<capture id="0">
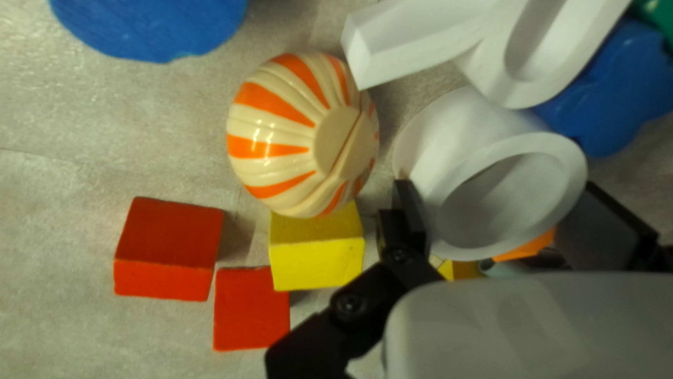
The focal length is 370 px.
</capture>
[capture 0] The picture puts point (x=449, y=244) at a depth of 15.2 centimetres.
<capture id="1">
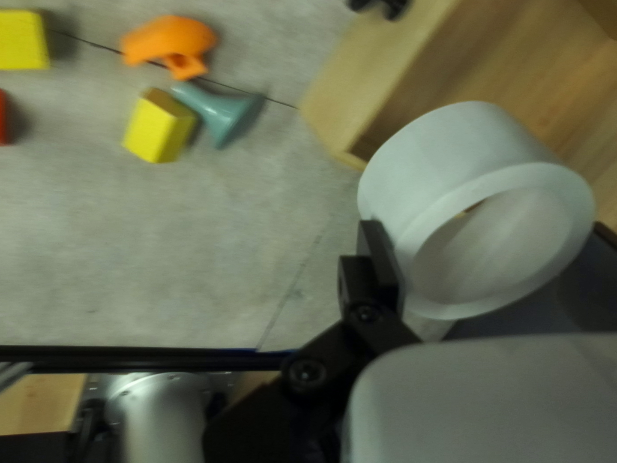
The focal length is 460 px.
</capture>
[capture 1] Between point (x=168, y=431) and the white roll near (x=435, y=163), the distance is 45.4 centimetres.
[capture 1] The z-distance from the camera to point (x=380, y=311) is 11.3 centimetres.
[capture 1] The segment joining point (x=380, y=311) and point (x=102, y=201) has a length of 32.7 centimetres.
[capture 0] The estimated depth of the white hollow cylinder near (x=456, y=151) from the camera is 12.7 centimetres.
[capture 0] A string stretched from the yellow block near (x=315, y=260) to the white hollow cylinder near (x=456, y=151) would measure 7.3 centimetres.
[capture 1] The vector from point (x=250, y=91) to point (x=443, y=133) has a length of 24.9 centimetres.
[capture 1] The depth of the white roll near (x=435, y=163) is 13.8 centimetres.
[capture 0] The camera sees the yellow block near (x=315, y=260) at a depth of 16.0 centimetres.
